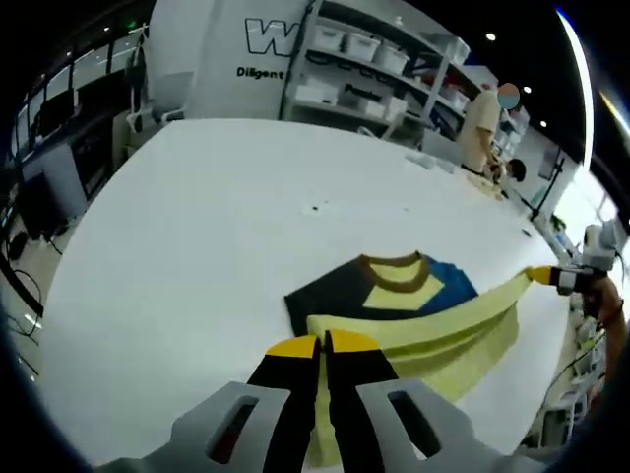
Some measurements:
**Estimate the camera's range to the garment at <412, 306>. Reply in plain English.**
From where the picture was taken, the garment at <412, 306> is about 25.8 centimetres away.

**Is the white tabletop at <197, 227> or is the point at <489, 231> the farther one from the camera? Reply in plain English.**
From the camera's viewpoint, the farther of the white tabletop at <197, 227> and the point at <489, 231> is the point at <489, 231>.

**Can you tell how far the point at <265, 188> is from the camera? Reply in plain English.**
The point at <265, 188> sits 38.3 centimetres from the camera.

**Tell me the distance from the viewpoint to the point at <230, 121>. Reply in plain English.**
The depth at the point at <230, 121> is 67.2 centimetres.

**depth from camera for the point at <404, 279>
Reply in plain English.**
The point at <404, 279> appears at a camera distance of 29.3 centimetres.

